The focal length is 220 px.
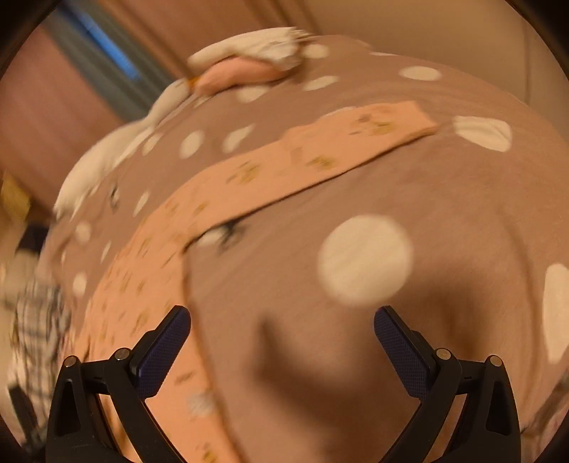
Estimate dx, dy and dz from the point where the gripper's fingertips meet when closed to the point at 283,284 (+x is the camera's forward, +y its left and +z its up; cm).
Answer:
(4.7, 0.1, 0.5)

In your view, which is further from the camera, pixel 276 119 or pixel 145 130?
pixel 145 130

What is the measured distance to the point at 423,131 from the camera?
0.176 m

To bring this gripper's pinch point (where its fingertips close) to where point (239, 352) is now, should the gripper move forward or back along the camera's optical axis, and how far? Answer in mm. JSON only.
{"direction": "forward", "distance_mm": 34}

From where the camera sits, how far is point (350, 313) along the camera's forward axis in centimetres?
14.1

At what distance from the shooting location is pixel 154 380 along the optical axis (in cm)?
6.4

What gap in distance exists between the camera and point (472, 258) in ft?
0.359

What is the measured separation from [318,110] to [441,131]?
0.623ft

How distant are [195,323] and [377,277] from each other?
17.4 cm

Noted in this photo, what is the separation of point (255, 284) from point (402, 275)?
4.74 inches

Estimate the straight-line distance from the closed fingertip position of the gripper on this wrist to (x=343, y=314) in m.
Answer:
0.043

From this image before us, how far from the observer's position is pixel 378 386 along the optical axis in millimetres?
107

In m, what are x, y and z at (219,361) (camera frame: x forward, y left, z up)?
(0.166, 0.056, -0.101)

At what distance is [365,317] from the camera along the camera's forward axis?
5.26 inches

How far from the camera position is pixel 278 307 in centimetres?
16.9

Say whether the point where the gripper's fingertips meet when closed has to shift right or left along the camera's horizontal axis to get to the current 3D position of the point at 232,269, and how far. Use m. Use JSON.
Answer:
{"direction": "left", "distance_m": 0.052}

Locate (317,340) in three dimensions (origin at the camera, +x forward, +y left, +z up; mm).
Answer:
(141, -23, -66)

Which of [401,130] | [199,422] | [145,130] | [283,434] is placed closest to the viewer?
[283,434]

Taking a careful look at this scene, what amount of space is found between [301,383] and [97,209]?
775 mm

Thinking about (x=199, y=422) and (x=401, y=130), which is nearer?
(x=199, y=422)

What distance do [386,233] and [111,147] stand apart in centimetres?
91.1

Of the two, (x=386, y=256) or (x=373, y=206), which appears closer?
(x=386, y=256)

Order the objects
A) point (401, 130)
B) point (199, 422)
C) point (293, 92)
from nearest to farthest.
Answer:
point (199, 422) < point (401, 130) < point (293, 92)

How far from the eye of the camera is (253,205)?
9.37 inches

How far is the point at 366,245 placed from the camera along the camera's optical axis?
0.158 meters

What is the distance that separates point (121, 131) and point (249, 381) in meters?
0.947

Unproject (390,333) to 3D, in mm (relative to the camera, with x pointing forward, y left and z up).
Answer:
(90, -51, -42)
